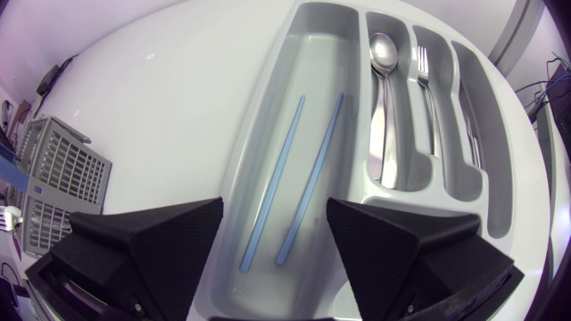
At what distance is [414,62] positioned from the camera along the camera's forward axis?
0.576 ft

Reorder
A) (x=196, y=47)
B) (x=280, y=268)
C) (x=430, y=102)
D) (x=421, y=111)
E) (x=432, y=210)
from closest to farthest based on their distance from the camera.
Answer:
(x=432, y=210)
(x=280, y=268)
(x=421, y=111)
(x=430, y=102)
(x=196, y=47)

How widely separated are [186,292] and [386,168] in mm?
178

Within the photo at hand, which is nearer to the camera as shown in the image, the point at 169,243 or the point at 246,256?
the point at 169,243

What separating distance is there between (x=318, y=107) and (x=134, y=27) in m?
0.606

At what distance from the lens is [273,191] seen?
0.558 feet

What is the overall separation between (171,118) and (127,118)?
9.3 centimetres

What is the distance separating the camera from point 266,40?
0.266 m

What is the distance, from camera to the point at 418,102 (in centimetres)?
16.9

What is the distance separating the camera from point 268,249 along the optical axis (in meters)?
0.150

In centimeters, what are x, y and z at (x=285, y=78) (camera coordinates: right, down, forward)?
(0.9, -7.4, 20.2)

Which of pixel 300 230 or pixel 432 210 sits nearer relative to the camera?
pixel 432 210

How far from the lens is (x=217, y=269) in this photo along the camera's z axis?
0.118m

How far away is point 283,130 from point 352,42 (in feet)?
0.490

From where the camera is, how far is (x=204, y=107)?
0.222 metres

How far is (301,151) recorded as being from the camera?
0.605ft

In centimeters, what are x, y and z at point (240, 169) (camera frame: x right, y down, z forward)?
(-2.5, 1.3, 13.6)

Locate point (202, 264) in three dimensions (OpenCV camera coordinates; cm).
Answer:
(-3.5, 5.4, 8.0)

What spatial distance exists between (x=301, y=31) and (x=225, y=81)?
0.392 feet

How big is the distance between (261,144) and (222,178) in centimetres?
5.2

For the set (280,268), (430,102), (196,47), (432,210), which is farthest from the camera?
(196,47)

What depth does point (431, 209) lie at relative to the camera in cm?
11.0

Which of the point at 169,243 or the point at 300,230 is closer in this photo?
the point at 169,243
